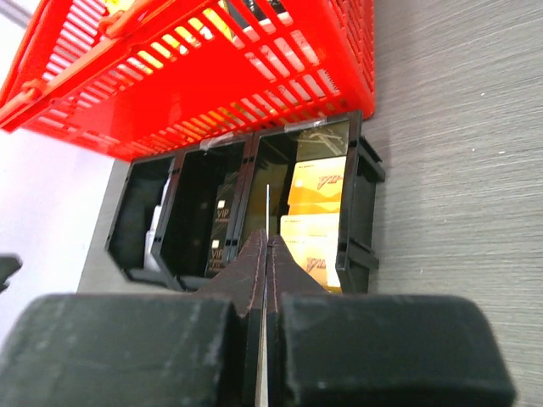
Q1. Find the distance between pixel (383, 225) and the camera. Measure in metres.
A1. Pixel (383, 225) sits about 0.32 m away.

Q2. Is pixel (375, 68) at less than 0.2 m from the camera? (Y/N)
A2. N

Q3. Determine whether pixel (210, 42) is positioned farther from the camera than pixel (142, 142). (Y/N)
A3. N

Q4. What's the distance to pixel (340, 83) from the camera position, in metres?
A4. Its depth is about 0.30 m.

